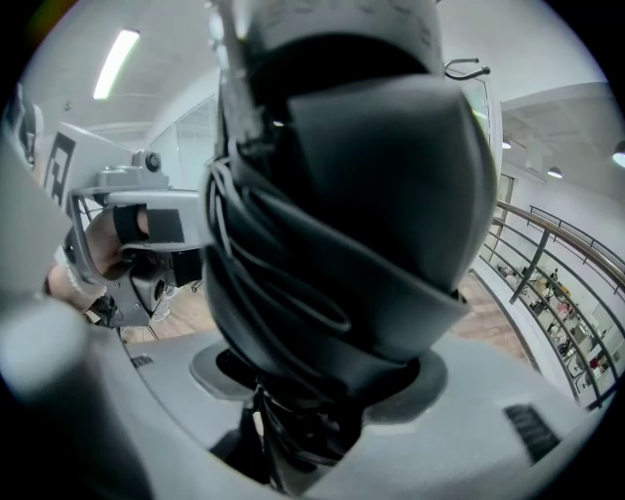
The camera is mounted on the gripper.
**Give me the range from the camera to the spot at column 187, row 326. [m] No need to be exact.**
1.0 m.

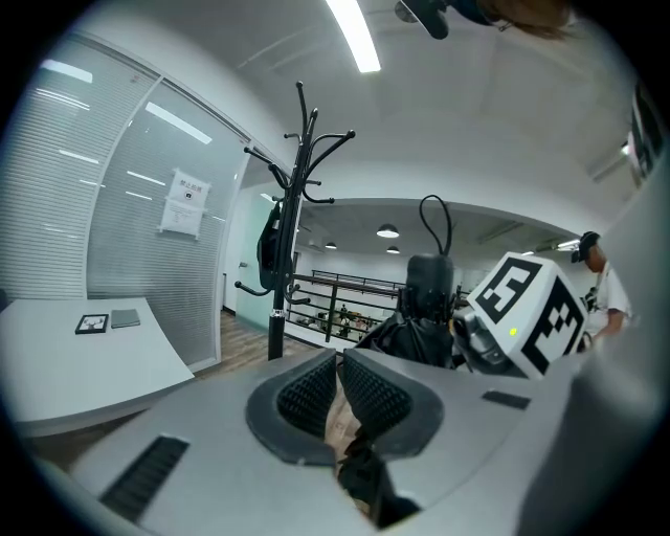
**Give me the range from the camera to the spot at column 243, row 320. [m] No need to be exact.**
2.5 m.

